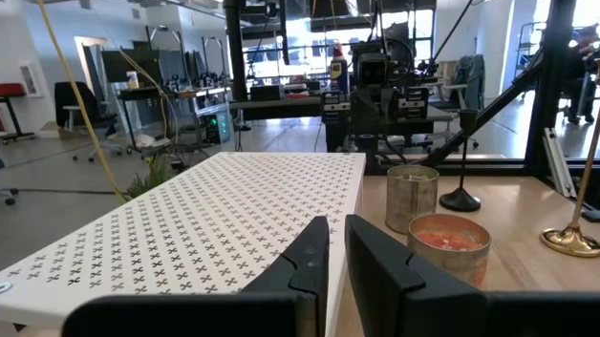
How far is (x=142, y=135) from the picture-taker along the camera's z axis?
4.268 meters

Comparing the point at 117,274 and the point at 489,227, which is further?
the point at 489,227

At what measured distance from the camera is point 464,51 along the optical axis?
3929 millimetres

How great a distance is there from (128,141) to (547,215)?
4.720 metres

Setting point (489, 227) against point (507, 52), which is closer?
point (489, 227)

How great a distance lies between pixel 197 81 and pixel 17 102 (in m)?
2.841

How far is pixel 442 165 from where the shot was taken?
0.705 metres

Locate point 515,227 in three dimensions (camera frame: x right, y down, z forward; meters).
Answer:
(0.329, 0.090, 0.462)

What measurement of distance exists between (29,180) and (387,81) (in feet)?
14.171

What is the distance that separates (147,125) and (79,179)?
4.165ft

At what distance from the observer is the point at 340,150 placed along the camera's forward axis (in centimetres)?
88.9

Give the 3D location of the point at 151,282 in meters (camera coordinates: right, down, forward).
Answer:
(-0.085, 0.065, 0.177)

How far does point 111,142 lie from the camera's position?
4.396m

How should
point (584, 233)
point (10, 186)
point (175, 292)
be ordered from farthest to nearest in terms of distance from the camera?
point (10, 186) > point (584, 233) > point (175, 292)

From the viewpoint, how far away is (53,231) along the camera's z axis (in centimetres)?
229.8

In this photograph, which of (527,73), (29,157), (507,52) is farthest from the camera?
(29,157)

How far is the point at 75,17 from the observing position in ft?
13.722

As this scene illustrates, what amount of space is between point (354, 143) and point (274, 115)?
1.496ft

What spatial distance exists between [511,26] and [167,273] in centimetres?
457.7

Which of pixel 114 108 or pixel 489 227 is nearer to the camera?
pixel 489 227

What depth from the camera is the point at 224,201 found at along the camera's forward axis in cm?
28.4

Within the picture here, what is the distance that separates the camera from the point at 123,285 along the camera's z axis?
0.176m

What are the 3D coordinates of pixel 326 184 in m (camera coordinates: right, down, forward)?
(0.026, 0.016, 0.309)
